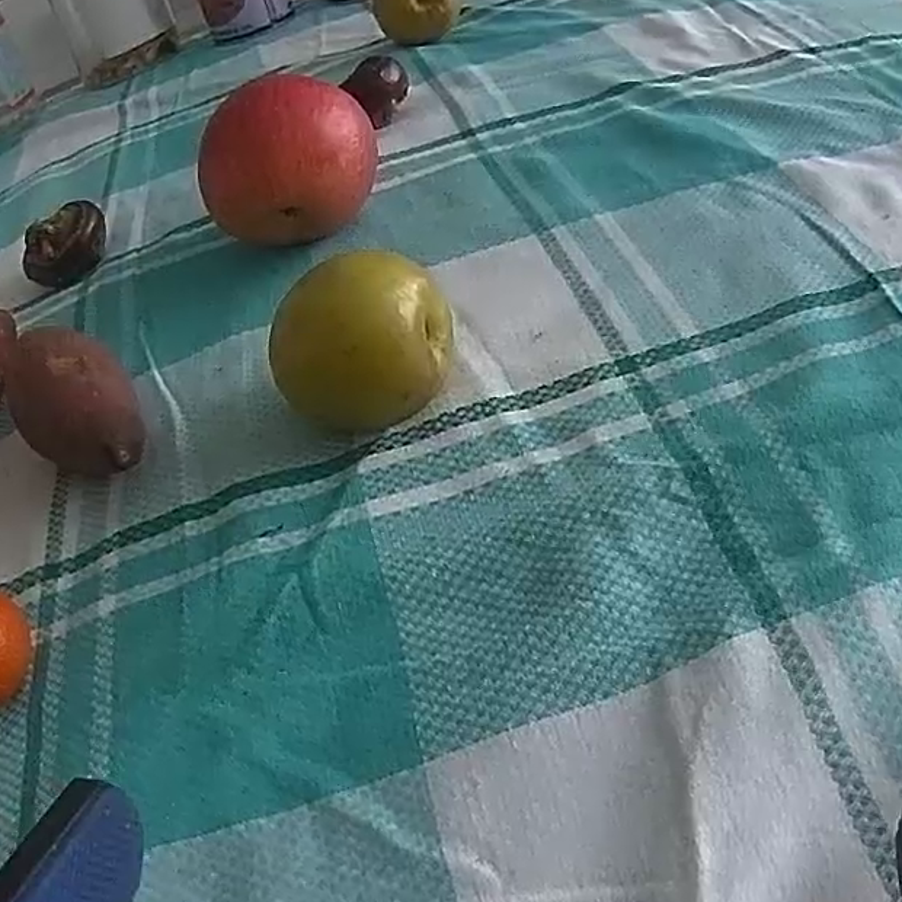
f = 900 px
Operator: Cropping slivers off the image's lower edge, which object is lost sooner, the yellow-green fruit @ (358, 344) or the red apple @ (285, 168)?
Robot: the yellow-green fruit
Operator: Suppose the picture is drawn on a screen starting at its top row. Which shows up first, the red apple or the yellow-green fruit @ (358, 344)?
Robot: the red apple
